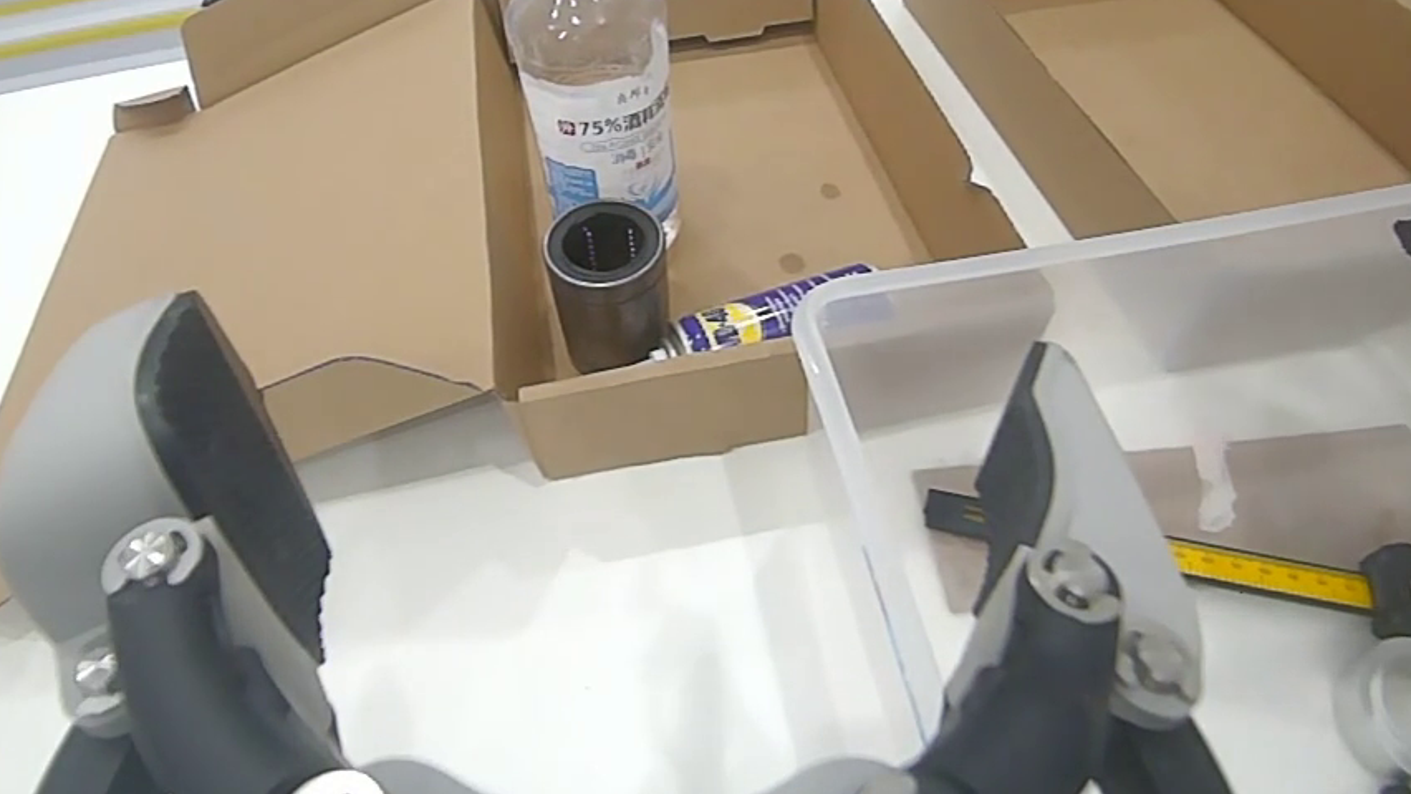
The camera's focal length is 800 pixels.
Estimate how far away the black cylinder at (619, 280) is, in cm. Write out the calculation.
Real size ≈ 4.8 cm
Opposite edges: (553, 296), (668, 270)
Size in pixels = √((668 - 553)² + (296 - 270)²) = 118 px
Distance from the camera = focal length × real size / size in pixels = 800 × 4.8 / 118 = 32.5 cm
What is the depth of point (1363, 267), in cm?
29.8
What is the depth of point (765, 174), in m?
0.446
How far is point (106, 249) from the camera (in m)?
0.446
